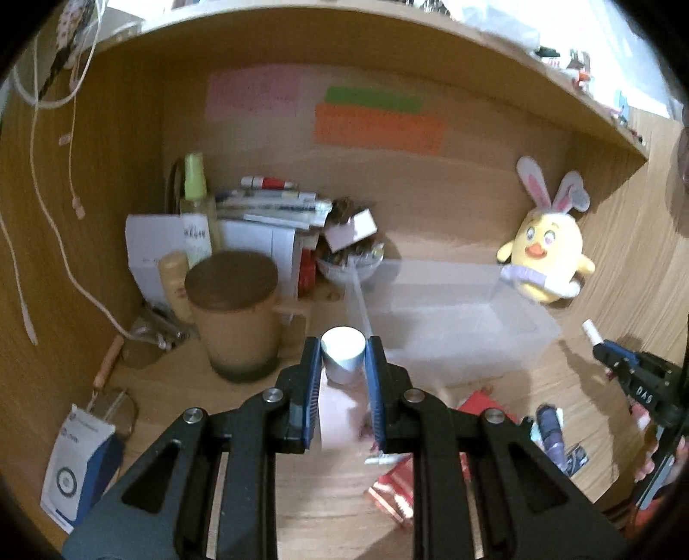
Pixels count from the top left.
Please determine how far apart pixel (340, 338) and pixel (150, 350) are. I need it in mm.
291mm
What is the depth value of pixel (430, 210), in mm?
446mm
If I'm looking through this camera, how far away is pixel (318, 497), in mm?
164mm
